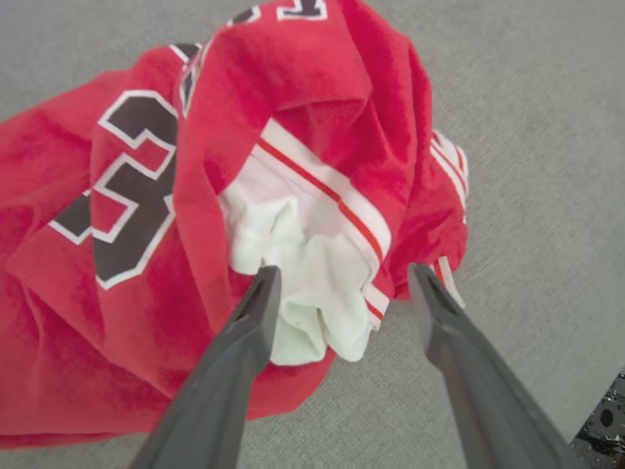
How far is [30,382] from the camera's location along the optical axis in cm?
13.3

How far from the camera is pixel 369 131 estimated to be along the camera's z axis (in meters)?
0.126

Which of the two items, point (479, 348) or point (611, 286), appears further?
point (611, 286)

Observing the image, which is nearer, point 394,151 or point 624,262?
point 394,151

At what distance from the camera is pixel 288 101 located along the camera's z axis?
11.2 cm

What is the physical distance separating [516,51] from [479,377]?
27.4 centimetres

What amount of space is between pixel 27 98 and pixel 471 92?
0.284 m

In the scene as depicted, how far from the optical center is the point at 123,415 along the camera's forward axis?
5.43 inches

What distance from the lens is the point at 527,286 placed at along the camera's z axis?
0.660 ft

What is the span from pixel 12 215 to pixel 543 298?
0.984 feet

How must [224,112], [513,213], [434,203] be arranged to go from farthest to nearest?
[513,213] > [434,203] > [224,112]

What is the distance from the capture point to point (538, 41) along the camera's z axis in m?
0.235

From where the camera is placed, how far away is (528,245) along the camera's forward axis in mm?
205

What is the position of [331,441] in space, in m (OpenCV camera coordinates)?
(0.010, 0.112, 0.174)

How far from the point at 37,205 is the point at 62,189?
1.2cm

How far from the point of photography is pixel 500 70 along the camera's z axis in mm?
222

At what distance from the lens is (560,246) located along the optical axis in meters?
0.208

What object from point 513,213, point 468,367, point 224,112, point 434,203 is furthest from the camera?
point 513,213

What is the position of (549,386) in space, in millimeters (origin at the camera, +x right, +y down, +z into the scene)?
(159, 103, 197)

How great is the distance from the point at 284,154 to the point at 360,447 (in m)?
0.162

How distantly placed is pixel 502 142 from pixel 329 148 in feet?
0.505

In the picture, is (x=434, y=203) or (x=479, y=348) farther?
(x=434, y=203)

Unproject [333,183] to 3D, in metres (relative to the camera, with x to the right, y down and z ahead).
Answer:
(0.008, -0.021, 0.131)
